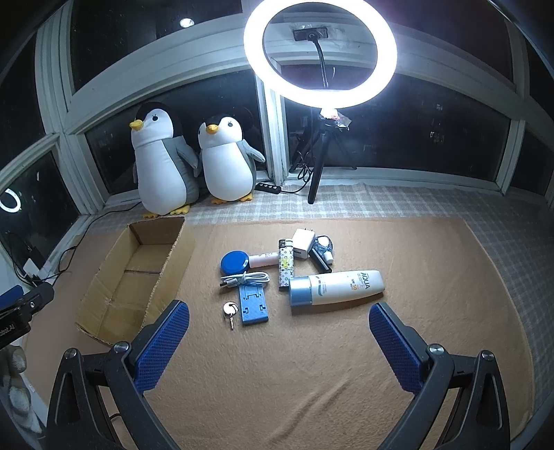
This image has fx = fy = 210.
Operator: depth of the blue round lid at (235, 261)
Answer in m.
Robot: 0.361
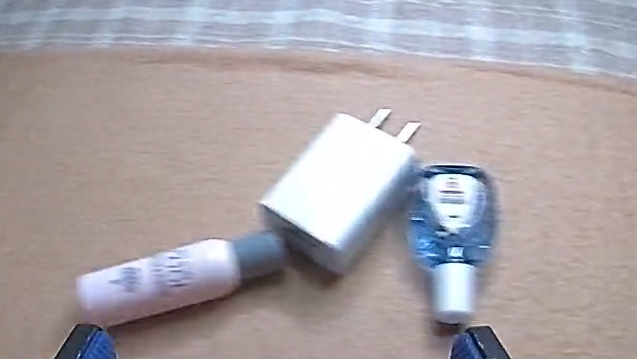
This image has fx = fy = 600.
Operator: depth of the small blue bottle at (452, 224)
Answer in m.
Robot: 0.197
